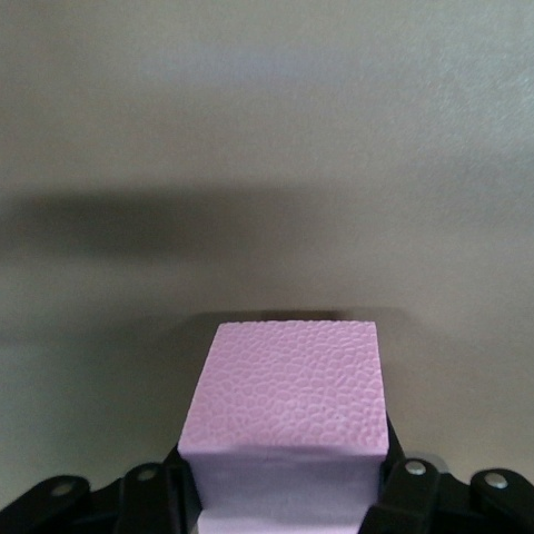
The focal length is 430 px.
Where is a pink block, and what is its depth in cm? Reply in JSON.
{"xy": [283, 442], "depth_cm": 11.5}
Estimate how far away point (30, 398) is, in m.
0.205
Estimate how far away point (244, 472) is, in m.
0.117
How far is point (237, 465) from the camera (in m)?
0.116
